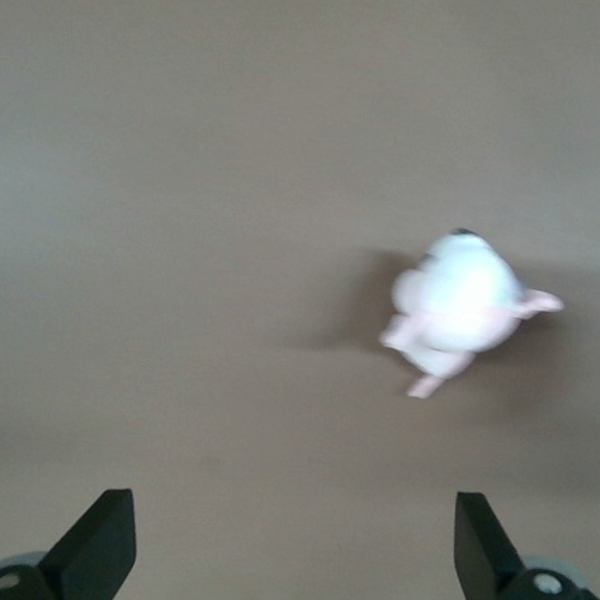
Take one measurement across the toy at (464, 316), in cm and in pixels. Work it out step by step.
Actual span ≈ 10.2 cm
Opposite edges: (426, 258), (486, 349)
Span in pixels = sqrt((486 - 426)^2 + (349 - 258)^2) = 109 px
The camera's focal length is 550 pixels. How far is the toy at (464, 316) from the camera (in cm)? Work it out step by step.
Distance from the camera = focal length * actual span / span in pixels = 550 * 10.2 / 109 = 51.5 cm
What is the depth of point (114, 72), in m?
0.587
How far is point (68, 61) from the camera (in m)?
0.581
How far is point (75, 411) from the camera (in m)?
0.602
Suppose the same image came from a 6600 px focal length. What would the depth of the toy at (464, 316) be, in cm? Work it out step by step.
Distance from the camera = focal length * actual span / span in pixels = 6600 * 10.2 / 109 = 617.6 cm
